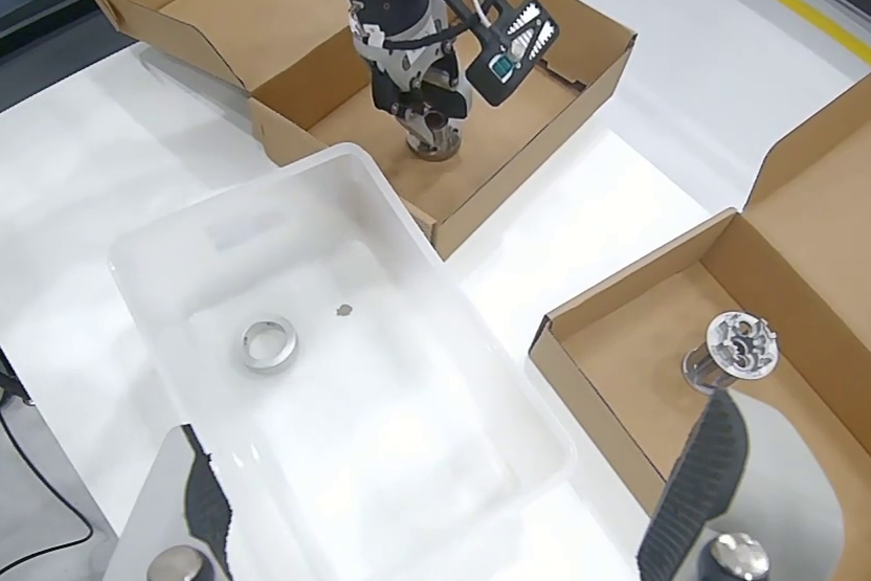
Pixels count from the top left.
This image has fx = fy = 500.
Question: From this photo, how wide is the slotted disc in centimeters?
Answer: About 5.3 cm

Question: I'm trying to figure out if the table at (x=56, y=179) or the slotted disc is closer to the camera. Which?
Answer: The slotted disc

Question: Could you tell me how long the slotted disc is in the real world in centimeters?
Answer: About 7.6 cm

